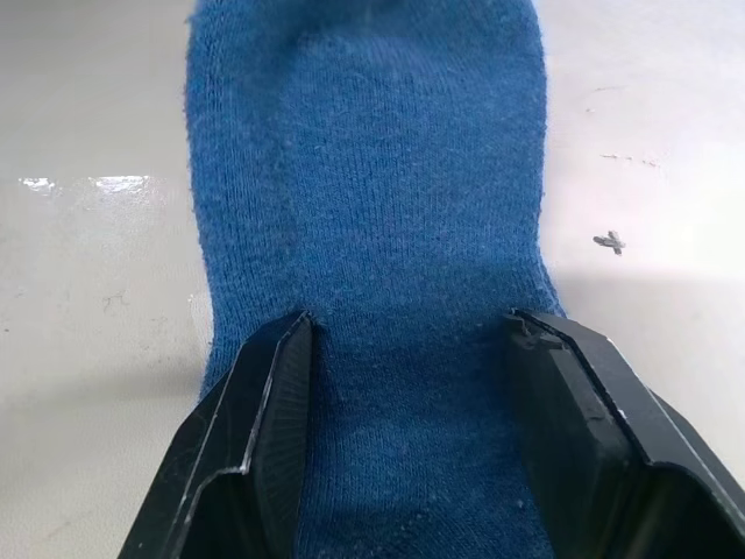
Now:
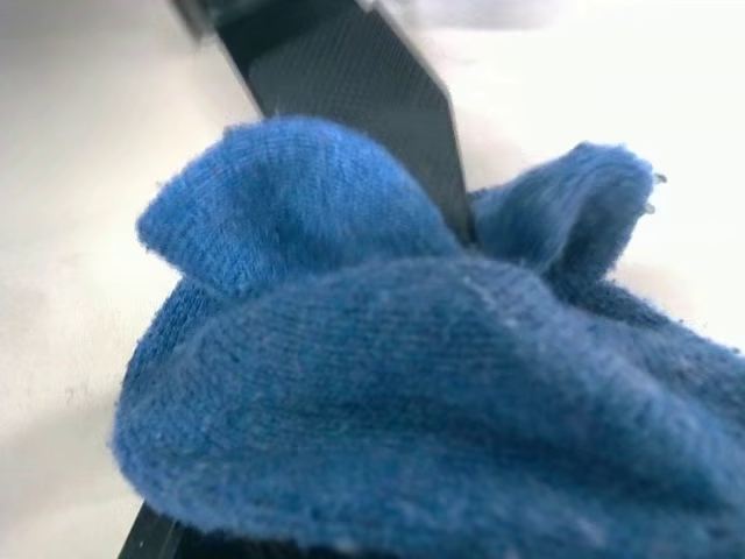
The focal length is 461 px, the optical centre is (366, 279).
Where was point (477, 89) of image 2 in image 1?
hidden
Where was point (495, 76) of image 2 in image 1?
hidden
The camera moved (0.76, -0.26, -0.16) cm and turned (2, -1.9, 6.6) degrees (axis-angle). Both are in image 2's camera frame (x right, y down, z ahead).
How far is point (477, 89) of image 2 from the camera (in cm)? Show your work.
Match in image 1: hidden, so can't triangulate
Depth: about 15.9 cm
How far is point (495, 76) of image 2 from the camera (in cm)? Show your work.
Match in image 1: hidden, so can't triangulate
Depth: about 16.2 cm
